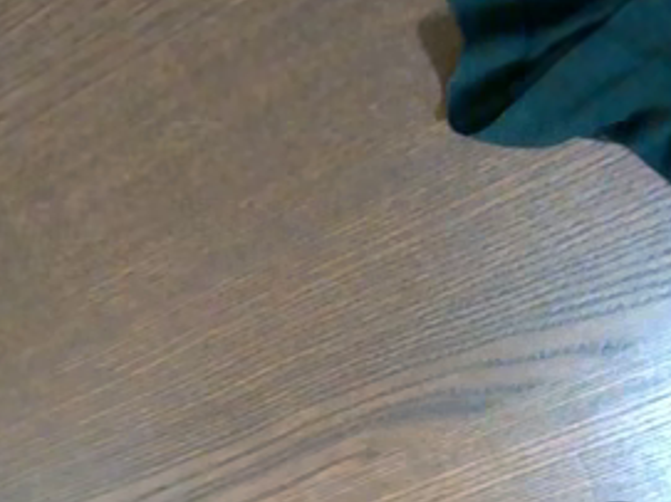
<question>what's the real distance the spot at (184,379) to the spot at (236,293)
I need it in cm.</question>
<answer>4.0 cm</answer>
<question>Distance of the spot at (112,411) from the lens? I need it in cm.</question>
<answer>30.6 cm</answer>
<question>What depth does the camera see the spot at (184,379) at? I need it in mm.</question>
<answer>303 mm</answer>
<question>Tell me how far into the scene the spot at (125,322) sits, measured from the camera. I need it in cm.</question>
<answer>29.9 cm</answer>
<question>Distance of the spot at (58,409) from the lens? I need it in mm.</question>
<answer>307 mm</answer>
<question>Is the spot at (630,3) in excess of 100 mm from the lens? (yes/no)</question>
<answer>Yes</answer>
